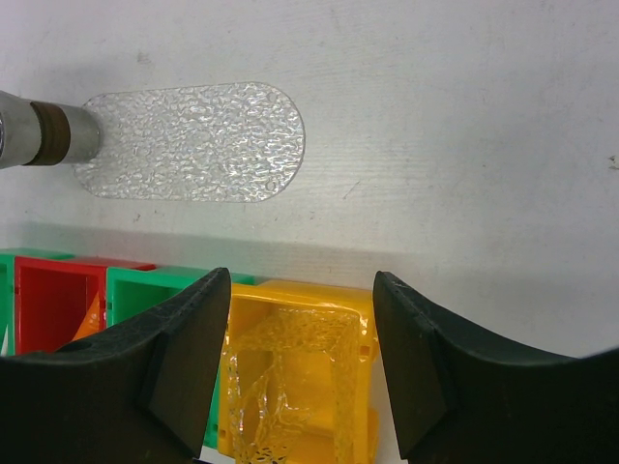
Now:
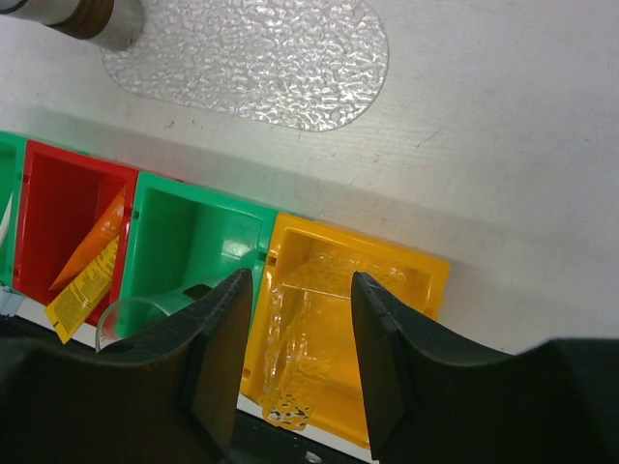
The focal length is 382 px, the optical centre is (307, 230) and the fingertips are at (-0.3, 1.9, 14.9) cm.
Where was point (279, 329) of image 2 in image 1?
[239, 388]
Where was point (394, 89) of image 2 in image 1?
[314, 153]
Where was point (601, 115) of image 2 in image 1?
[489, 143]
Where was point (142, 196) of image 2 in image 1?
[112, 288]
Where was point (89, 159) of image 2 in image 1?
[65, 264]
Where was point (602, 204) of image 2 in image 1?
[512, 219]
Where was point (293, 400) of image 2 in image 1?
[269, 453]
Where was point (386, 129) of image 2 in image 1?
[314, 188]
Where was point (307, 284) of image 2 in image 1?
[259, 343]
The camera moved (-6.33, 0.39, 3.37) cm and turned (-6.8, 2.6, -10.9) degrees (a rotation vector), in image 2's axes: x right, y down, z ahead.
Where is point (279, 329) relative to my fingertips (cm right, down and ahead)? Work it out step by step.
Same point in image 1: (239, 388)
Lens distortion: small
With the camera's turn undone = (239, 388) rotated by (6.8, -2.6, 10.9) degrees = (200, 322)
Disparity in x = 200 - 279 = -79 px
Pixels from centre = 200 - 307 = -107 px
Depth = (focal length × move right - pixels from centre × move ahead) / disparity = (382 × (-6.33) - (-107) × 3.37) / (-79) = (-2418.06 - (-360.59)) / (-79) = -2057.47 / (-79) = 26.0 cm
Right of the camera = (x - centre x) × depth / focal length = (279 - 307) × 26.0 / 382 = -1.9 cm
Down from the camera = (y - centre y) × depth / focal length = (329 - 230) × 26.0 / 382 = 6.7 cm
Offset = (right, down, depth) - fingertips = (-1.9, 6.7, 26.0) - (-0.3, 1.9, 14.9) = (-1.6, 4.8, 11.1) cm
Would the fingertips close on that exact spot? no
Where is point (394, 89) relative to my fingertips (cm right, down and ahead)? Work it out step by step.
Same point in image 1: (314, 153)
Lens distortion: small
With the camera's turn undone = (314, 153) rotated by (6.8, -2.6, 10.9) degrees = (316, 106)
Disparity in x = 316 - 394 = -78 px
Pixels from centre = 316 - 307 = 9 px
Depth = (focal length × move right - pixels from centre × move ahead) / disparity = (382 × (-6.33) - 9 × 3.37) / (-78) = (-2418.06 - 30.33) / (-78) = -2448.39 / (-78) = 31.4 cm
Right of the camera = (x - centre x) × depth / focal length = (394 - 307) × 31.4 / 382 = 7.2 cm
Down from the camera = (y - centre y) × depth / focal length = (89 - 230) × 31.4 / 382 = -11.6 cm
Offset = (right, down, depth) - fingertips = (7.2, -11.6, 31.4) - (-0.3, 1.9, 14.9) = (7.5, -13.5, 16.5) cm
Would the fingertips close on that exact spot? no
